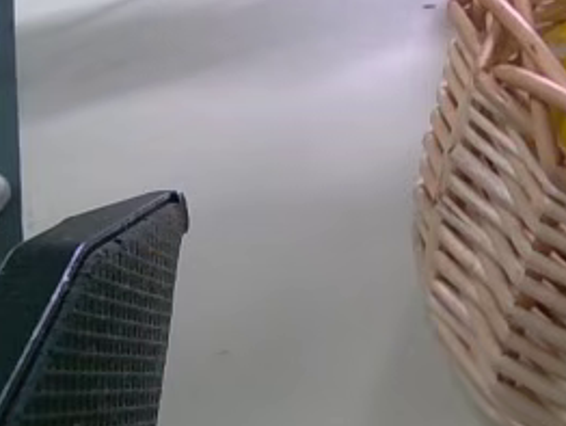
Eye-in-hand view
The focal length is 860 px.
The additional distance from the camera to the point at (115, 35), beyond the point at (456, 202), is 177 millimeters.
In terms of distance to the camera, between the point at (52, 234) and the point at (208, 111) the larger belongs to the point at (208, 111).
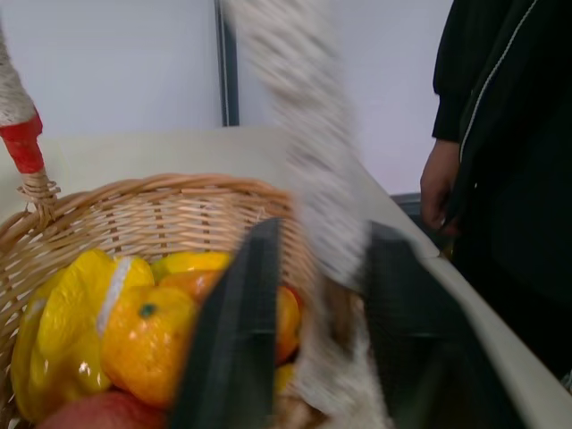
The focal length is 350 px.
The additional distance from the camera to the point at (143, 396), beyond the point at (300, 112), is 87 millimeters.
In terms of distance to the camera, between the point at (280, 207) and the point at (47, 340) the larger belongs to the point at (280, 207).
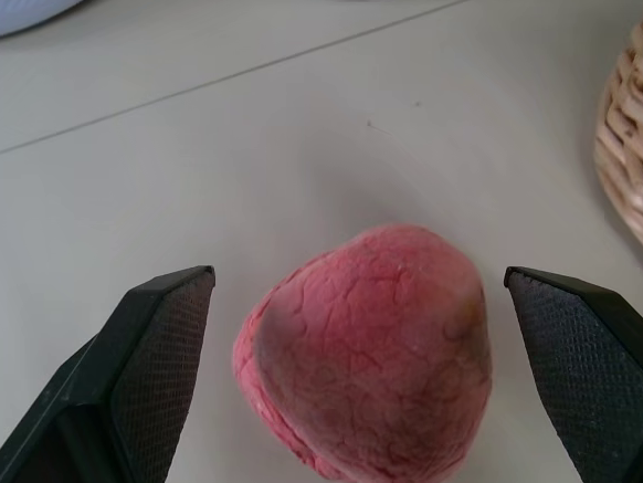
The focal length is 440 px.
The additional distance from the camera to the point at (375, 114), beyond the point at (539, 354), is 116 millimeters.
In terms of distance to the camera, between the point at (159, 355) and the point at (357, 136) the larger belongs to the point at (357, 136).
